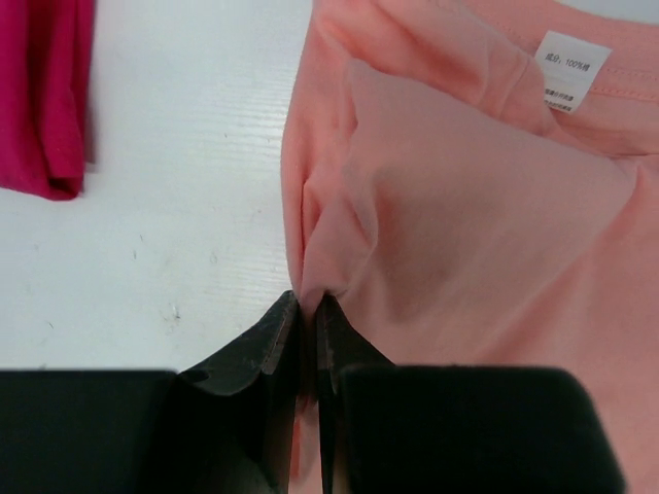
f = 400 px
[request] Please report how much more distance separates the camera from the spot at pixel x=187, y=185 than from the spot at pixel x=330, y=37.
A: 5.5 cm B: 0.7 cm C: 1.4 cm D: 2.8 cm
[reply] A
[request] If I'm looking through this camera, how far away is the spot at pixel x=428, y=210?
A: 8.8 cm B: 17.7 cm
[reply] B
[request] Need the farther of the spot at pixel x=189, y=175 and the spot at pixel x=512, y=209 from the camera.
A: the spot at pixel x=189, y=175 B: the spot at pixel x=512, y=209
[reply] A
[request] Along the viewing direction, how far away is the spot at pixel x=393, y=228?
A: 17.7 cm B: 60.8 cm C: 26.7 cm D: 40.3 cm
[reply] A
